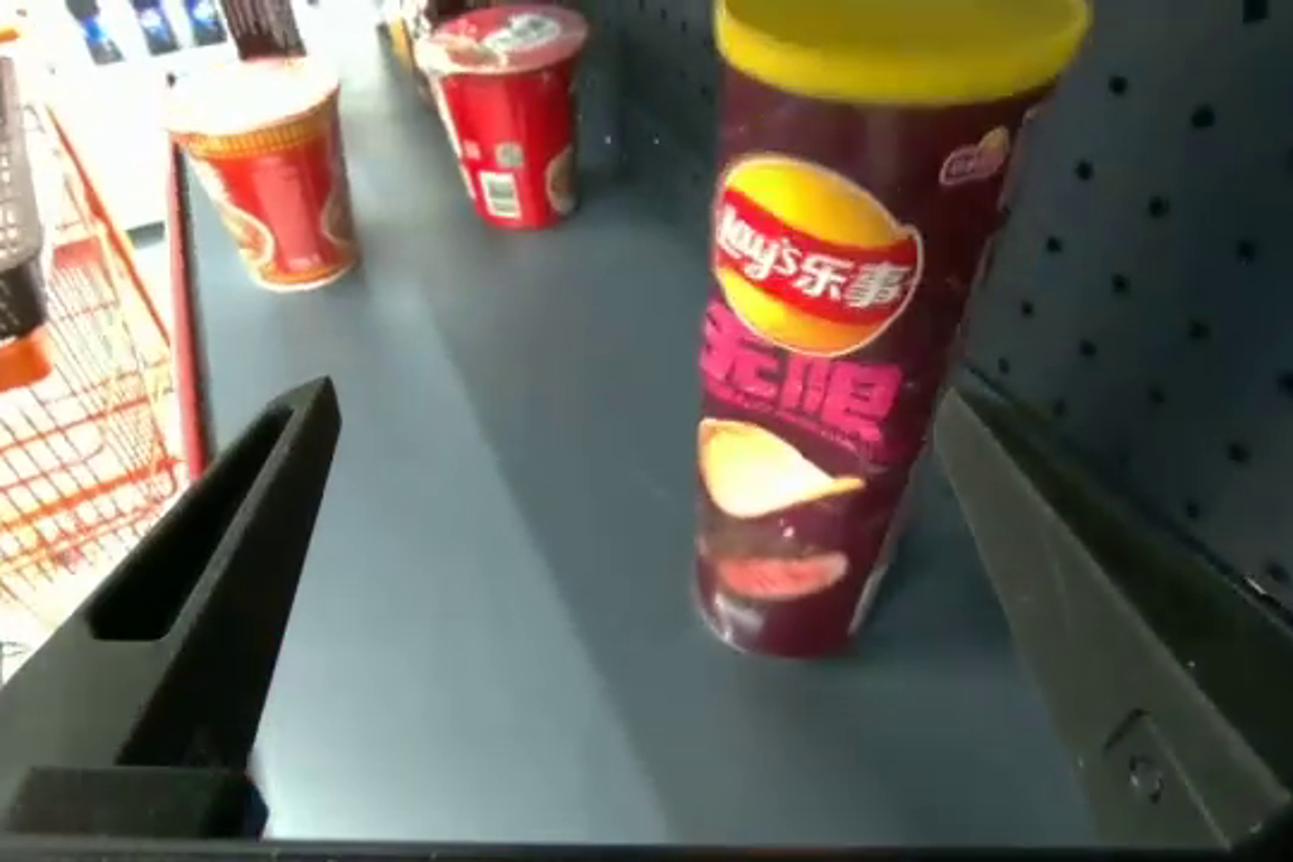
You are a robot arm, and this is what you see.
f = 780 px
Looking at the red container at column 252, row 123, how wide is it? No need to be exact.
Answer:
7 centimetres
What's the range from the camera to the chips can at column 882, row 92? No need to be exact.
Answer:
14 centimetres
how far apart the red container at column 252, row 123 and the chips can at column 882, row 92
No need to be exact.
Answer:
35 centimetres
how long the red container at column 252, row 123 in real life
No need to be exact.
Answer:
13 centimetres
